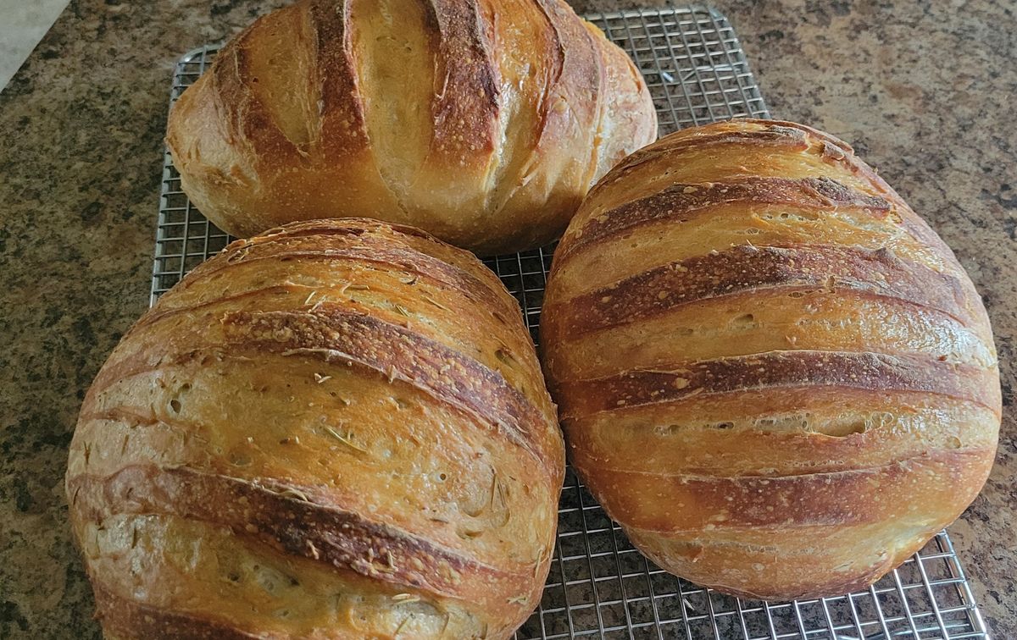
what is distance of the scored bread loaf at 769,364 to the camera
419 mm
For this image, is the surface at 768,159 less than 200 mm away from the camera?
no
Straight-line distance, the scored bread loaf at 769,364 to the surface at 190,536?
230 mm
